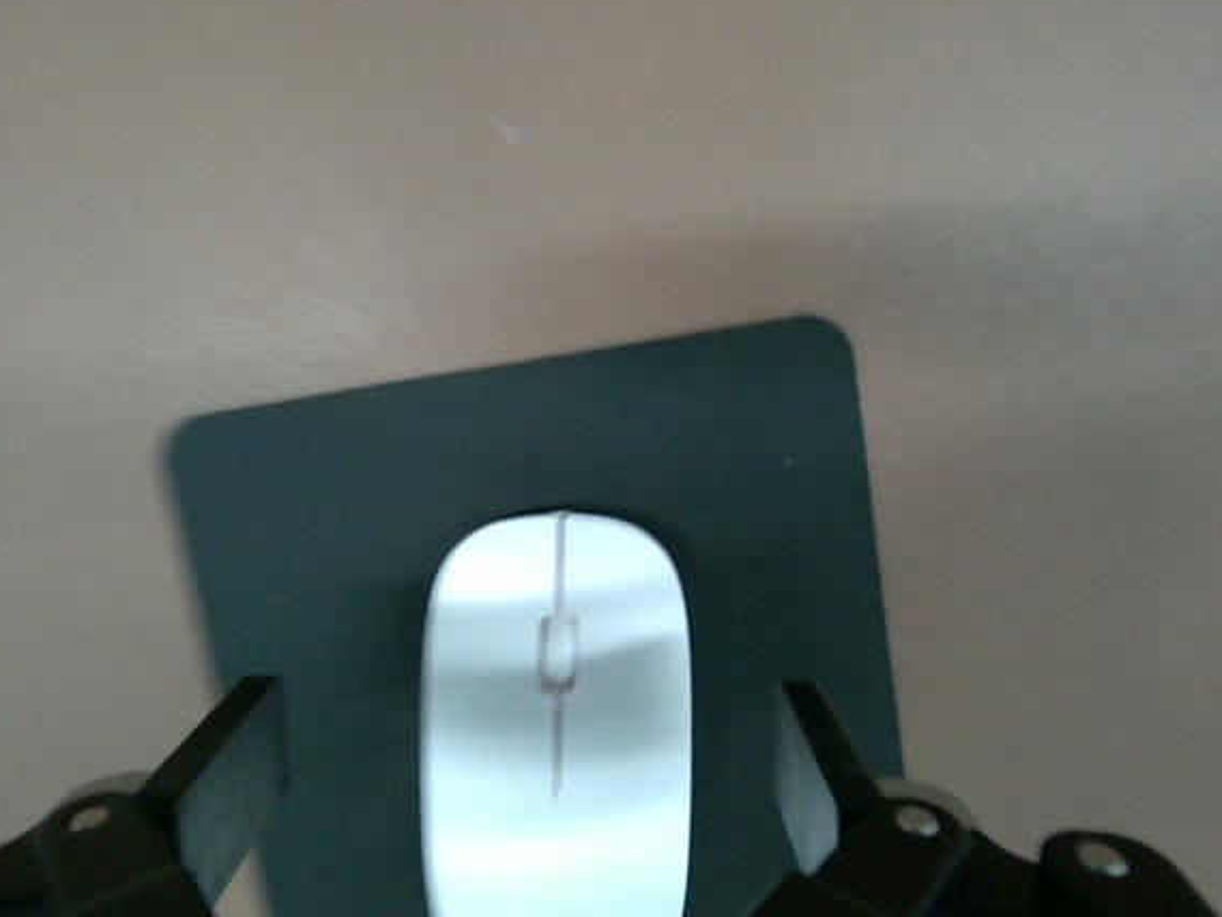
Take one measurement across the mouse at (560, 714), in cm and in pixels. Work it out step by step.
True size ≈ 5.6 cm
Opposite edges: (422, 714), (690, 714)
Size in pixels = 690 − 422 = 268 px
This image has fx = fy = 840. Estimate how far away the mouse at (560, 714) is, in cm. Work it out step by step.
Distance from the camera = focal length × true size / size in pixels = 840 × 5.6 / 268 = 17.6 cm
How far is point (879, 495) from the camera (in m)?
0.193
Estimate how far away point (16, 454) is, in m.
0.196
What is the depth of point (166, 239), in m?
0.190
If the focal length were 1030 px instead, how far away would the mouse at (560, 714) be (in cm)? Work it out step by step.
Distance from the camera = focal length × true size / size in pixels = 1030 × 5.6 / 268 = 21.5 cm
